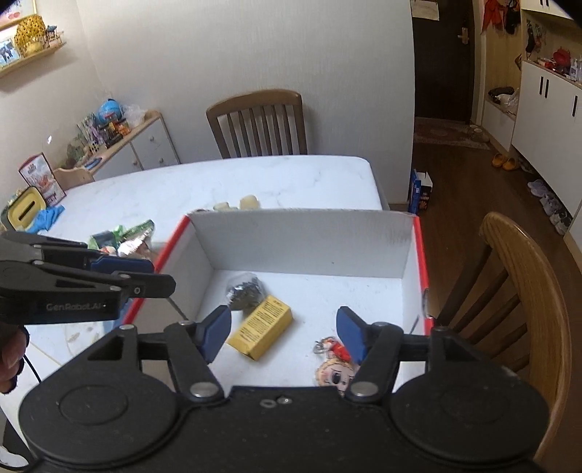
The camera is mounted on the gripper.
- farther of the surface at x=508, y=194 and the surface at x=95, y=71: the surface at x=508, y=194
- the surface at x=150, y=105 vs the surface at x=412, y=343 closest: the surface at x=412, y=343
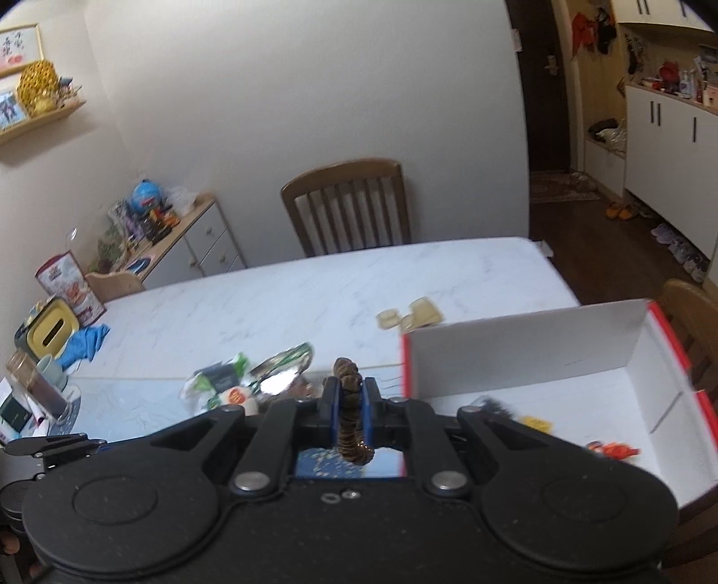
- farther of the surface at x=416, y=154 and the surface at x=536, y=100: the surface at x=536, y=100
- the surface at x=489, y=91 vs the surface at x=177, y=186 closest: the surface at x=489, y=91
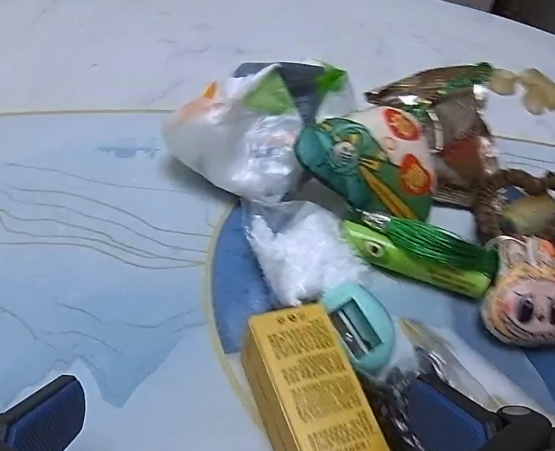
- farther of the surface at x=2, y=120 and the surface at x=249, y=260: the surface at x=2, y=120
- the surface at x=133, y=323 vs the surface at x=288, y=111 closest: the surface at x=133, y=323
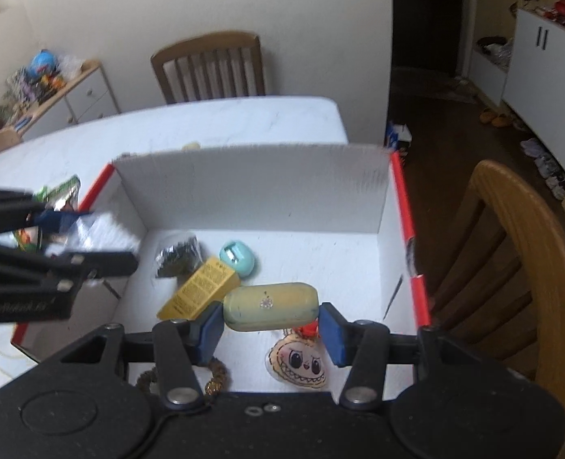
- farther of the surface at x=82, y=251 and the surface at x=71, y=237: the surface at x=71, y=237
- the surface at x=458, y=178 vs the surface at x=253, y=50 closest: the surface at x=253, y=50
